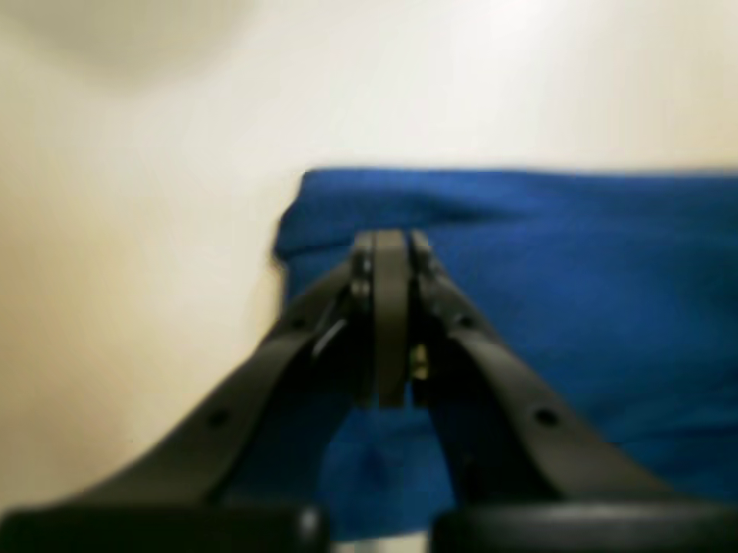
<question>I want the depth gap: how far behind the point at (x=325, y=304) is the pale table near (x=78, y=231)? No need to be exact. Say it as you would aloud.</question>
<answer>seventy-one millimetres</answer>
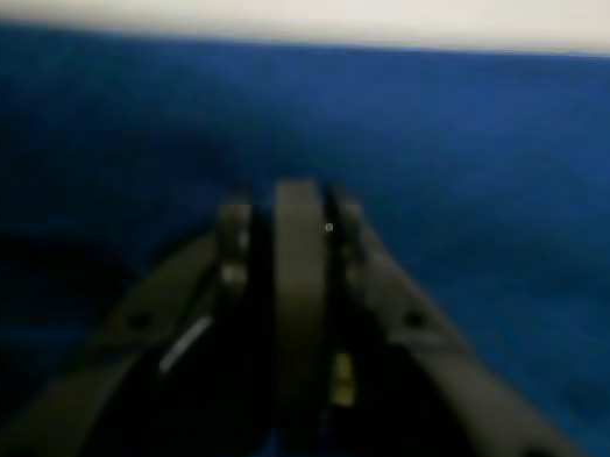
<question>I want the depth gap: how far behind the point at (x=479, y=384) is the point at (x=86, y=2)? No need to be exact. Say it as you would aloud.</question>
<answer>sixty-six millimetres</answer>
